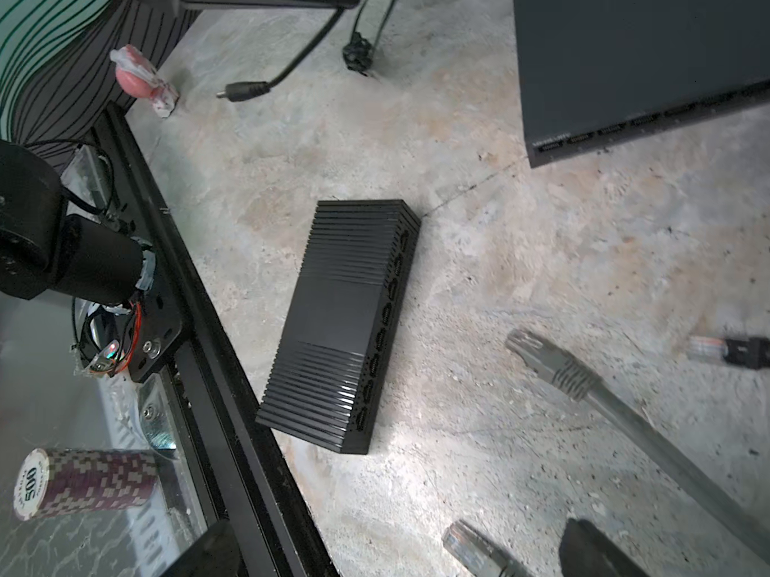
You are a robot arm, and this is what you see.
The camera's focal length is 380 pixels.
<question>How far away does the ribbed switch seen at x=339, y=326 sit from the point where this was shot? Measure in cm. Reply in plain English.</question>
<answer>Measured from the camera, the ribbed switch seen at x=339, y=326 is 22.1 cm away.</answer>
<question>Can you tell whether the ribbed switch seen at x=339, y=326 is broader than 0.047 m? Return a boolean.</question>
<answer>true</answer>
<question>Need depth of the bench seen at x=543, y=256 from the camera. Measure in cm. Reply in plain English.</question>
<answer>The camera is separated from the bench seen at x=543, y=256 by 20.6 cm.</answer>
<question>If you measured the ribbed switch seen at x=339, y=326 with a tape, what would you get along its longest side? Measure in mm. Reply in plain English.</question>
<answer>Tip to tip, the ribbed switch seen at x=339, y=326 measures about 139 mm.</answer>
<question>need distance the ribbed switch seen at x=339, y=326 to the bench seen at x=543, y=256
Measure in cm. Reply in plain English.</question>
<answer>The segment joining the ribbed switch seen at x=339, y=326 and the bench seen at x=543, y=256 has a length of 11.9 cm.</answer>
